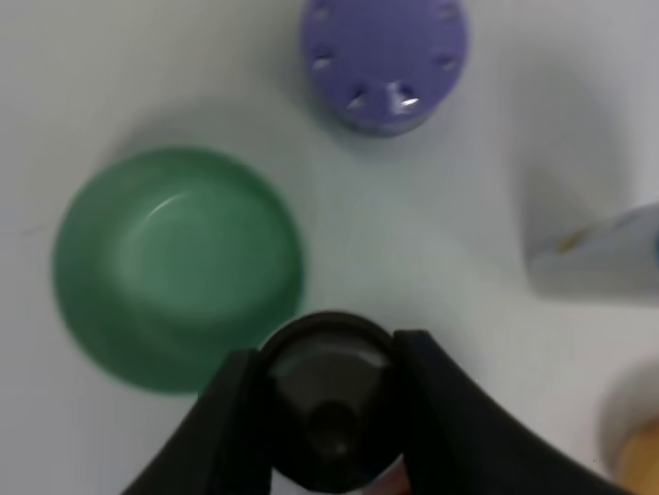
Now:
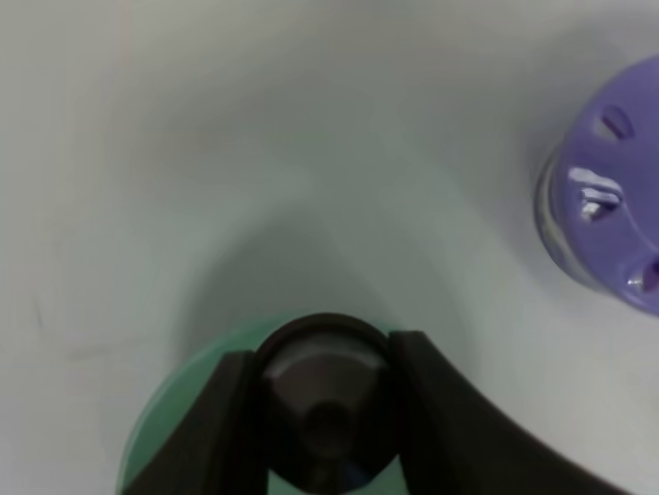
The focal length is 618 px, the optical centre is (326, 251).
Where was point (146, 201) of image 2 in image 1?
[72, 115]
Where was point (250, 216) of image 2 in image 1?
[145, 115]
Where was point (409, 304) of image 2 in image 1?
[260, 159]
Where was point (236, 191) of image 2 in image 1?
[133, 100]
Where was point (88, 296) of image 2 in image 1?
[40, 184]
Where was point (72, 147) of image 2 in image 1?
[17, 87]
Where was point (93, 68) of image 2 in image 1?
[26, 32]
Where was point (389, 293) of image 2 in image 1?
[246, 154]
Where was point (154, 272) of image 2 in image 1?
[84, 162]
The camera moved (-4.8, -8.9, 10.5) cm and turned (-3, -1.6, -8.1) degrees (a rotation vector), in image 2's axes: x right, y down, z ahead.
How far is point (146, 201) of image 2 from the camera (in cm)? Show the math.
Same point in image 1: (72, 115)
Lens distortion: small
With the camera's turn undone = (72, 115) rotated by (3, 1.6, 8.1) degrees = (112, 49)
Disparity in y = 49 - 201 = -152 px
Pixels from centre = 49 - 251 = -202 px
Depth = (focal length · move down - pixels from centre · move ahead) / disparity = (618 · (-8.9) - (-202) · 10.5) / (-152) = (-5500.2 - (-2121)) / (-152) = -3379.2 / (-152) = 22.2 cm
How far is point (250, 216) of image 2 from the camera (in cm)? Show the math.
Same point in image 1: (145, 115)
Lens distortion: small
With the camera's turn undone = (145, 115) rotated by (3, 1.6, 8.1) degrees = (184, 59)
Disparity in y = 59 - 216 = -157 px
Pixels from centre = 59 - 251 = -192 px
Depth = (focal length · move down - pixels from centre · move ahead) / disparity = (618 · (-8.9) - (-192) · 10.5) / (-157) = (-5500.2 - (-2016)) / (-157) = -3484.2 / (-157) = 22.2 cm
